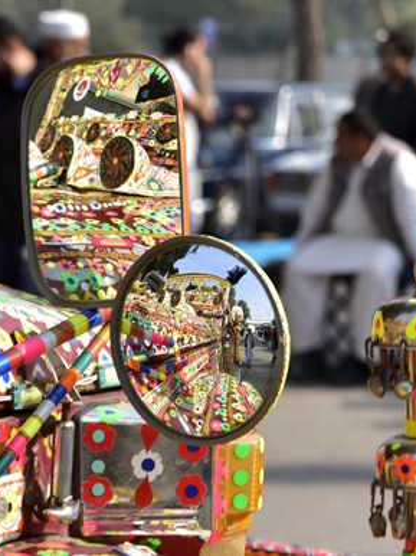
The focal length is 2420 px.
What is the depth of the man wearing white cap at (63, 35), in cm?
1313.9
